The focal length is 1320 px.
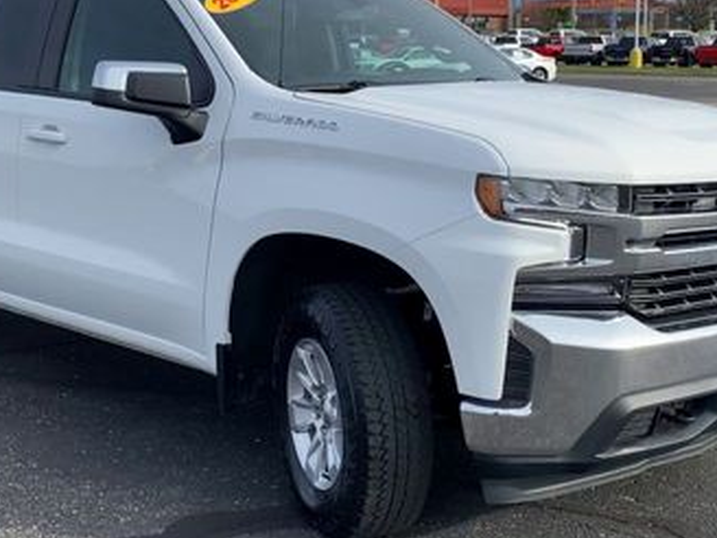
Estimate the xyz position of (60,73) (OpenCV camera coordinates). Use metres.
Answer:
(-1.21, -0.79, 5.26)

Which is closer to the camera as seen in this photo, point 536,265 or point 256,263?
point 536,265

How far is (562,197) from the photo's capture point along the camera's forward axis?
3.71 m

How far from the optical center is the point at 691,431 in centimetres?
402

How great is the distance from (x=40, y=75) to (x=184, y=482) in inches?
70.5

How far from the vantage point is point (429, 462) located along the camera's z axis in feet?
13.5

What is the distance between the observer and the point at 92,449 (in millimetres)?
5171

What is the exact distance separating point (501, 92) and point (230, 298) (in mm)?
1215

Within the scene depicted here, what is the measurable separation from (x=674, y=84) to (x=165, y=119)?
135 feet

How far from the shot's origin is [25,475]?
4856mm

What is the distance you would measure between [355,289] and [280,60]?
981 millimetres

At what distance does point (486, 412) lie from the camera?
12.4ft

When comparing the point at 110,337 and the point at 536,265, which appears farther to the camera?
the point at 110,337

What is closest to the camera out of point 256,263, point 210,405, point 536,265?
point 536,265

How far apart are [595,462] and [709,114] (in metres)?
1.40

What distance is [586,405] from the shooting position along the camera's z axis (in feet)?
12.2

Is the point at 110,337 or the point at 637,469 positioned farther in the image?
the point at 110,337

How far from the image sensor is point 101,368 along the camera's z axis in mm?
6361

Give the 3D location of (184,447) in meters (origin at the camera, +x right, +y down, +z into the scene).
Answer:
(-0.69, 0.71, 5.23)

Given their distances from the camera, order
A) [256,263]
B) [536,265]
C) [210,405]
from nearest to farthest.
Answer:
1. [536,265]
2. [256,263]
3. [210,405]

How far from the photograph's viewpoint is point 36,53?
212 inches

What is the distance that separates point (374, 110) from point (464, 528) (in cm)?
144

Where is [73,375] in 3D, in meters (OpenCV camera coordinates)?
(-1.37, 0.51, 6.24)
